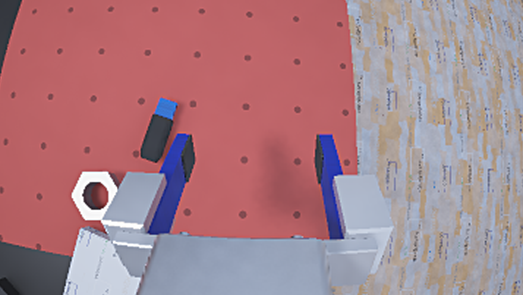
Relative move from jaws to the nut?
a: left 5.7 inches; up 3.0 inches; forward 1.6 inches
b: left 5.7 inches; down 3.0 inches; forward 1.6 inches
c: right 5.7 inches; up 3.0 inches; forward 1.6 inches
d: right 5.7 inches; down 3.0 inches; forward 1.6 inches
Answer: b
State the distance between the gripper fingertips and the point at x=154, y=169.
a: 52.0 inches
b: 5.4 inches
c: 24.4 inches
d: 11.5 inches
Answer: b
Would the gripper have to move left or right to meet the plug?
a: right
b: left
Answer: b
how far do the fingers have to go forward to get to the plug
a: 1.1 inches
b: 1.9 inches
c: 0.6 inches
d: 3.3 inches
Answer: d
